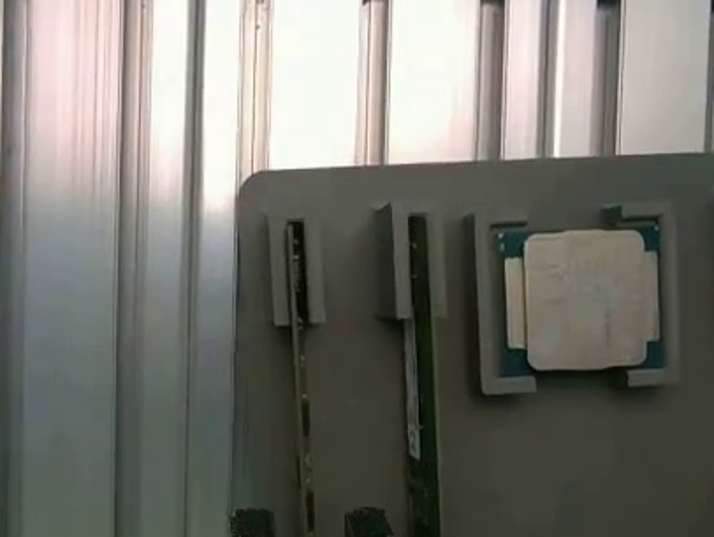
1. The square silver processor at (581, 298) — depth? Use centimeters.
~22.5cm
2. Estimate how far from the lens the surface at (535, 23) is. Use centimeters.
~25.1cm
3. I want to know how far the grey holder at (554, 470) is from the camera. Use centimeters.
~23.5cm
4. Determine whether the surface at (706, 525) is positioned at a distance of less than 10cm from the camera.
no
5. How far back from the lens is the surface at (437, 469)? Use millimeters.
~204mm
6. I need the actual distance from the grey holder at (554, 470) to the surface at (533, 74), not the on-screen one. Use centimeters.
~13.4cm
